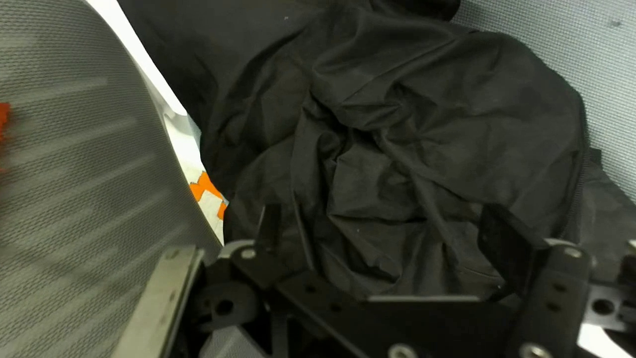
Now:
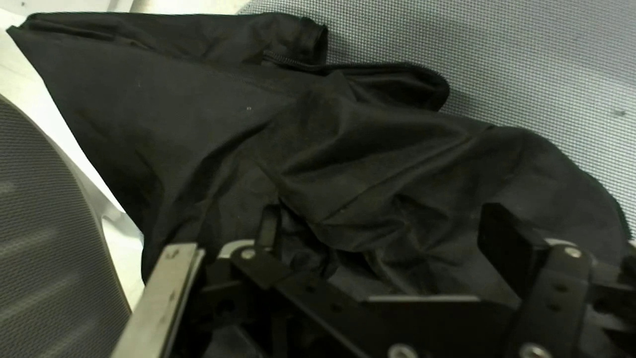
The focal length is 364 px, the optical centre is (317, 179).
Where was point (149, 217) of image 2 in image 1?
[205, 112]
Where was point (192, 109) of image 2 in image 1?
[239, 18]
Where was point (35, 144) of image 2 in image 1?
[115, 48]
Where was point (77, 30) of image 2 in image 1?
out of view
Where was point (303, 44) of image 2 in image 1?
out of view
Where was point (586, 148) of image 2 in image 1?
[579, 56]
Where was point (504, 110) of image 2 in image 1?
[510, 20]
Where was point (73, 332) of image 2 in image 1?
[157, 195]
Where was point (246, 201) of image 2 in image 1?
[284, 97]
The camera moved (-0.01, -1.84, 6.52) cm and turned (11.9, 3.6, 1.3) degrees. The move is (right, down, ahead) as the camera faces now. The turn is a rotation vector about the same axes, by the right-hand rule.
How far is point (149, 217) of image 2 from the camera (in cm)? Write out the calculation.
Same point in image 1: (205, 112)
Lens distortion: small
With the camera's turn undone = (205, 112) rotated by (-11.9, -3.6, -1.3) degrees = (181, 191)
Disparity in x = 181 − 149 = 32 px
Pixels from centre = 181 − 317 = -136 px
Depth = (focal length × move right − pixels from centre × move ahead) / disparity = (364 × (-0.01) − (-136) × 6.52) / 32 = (-3.64 − (-886.72)) / 32 = 883.08 / 32 = 27.6 cm
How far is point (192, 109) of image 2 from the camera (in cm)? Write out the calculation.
Same point in image 1: (239, 18)
Lens distortion: small
With the camera's turn undone = (239, 18) rotated by (-11.9, -3.6, -1.3) degrees = (218, 102)
Disparity in x = 218 − 192 = 26 px
Pixels from centre = 218 − 317 = -99 px
Depth = (focal length × move right − pixels from centre × move ahead) / disparity = (364 × (-0.01) − (-99) × 6.52) / 26 = (-3.64 − (-645.48)) / 26 = 641.84 / 26 = 24.7 cm
